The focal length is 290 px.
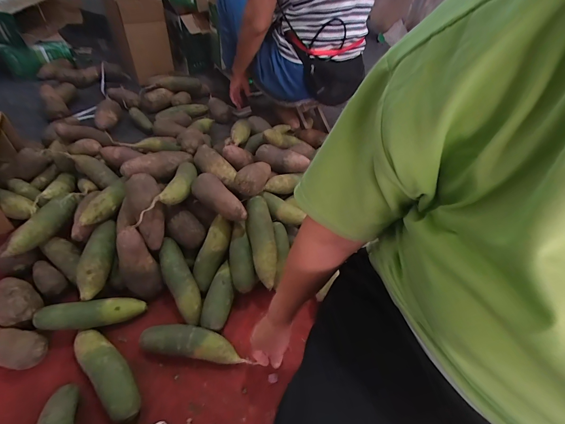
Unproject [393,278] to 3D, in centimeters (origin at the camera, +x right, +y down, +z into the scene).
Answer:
(11.6, 7.0, 30.0)

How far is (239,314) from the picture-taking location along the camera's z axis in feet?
2.129

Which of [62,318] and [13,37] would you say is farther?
[13,37]

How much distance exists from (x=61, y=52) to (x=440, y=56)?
1.876 meters

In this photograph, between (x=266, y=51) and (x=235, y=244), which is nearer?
(x=235, y=244)

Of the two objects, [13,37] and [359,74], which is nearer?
[359,74]

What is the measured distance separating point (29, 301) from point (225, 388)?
0.435 meters

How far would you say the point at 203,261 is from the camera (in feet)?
2.221

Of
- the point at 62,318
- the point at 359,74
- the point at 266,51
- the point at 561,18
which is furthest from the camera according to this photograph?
the point at 359,74

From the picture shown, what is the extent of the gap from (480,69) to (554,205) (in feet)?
0.250

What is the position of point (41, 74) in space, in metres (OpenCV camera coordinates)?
(-1.195, -0.683, 1.418)

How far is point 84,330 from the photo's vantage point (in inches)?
22.84

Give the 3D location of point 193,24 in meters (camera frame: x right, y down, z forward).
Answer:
(-0.439, -0.919, 1.403)

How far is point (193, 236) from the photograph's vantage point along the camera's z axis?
0.683 m

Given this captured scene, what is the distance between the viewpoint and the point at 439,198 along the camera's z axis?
203 millimetres

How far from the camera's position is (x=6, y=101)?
1.228 metres

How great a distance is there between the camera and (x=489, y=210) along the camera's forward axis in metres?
0.164

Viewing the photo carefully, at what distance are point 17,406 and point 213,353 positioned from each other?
35.9cm

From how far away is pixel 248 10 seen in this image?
0.821m

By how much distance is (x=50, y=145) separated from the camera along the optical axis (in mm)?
964

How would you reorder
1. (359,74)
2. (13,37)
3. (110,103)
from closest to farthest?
(359,74) → (110,103) → (13,37)

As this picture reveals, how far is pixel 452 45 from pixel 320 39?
815mm

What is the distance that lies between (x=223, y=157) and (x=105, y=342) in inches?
19.33
